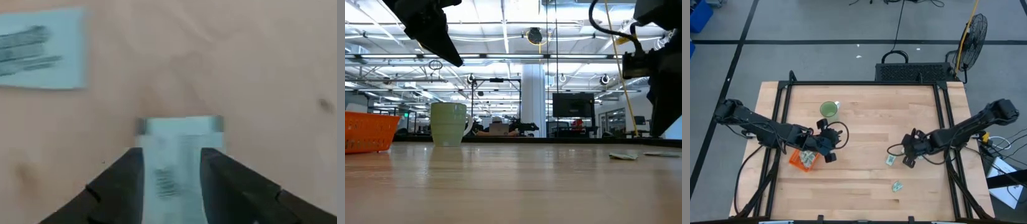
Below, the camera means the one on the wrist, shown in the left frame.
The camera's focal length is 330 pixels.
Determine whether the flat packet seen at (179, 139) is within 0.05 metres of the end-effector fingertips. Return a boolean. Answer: true
